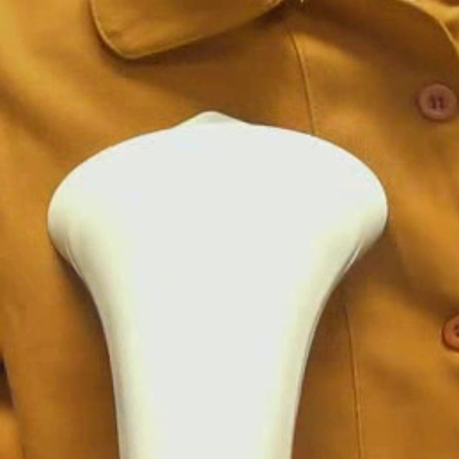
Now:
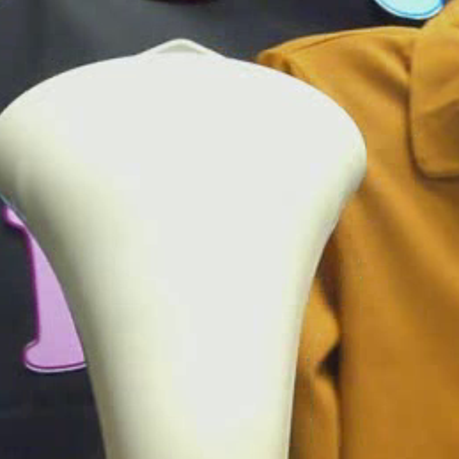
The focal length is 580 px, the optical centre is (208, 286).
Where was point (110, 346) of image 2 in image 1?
moved
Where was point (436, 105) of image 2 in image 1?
out of view
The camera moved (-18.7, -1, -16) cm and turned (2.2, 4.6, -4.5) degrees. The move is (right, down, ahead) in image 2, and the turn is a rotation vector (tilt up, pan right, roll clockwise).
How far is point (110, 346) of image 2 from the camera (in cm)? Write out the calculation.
Match in image 1: it moved, so can't triangulate
Estimated depth ~ 10.7 cm
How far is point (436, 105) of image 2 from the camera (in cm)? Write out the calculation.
Match in image 1: out of view, so can't triangulate
Estimated depth ~ 35.3 cm
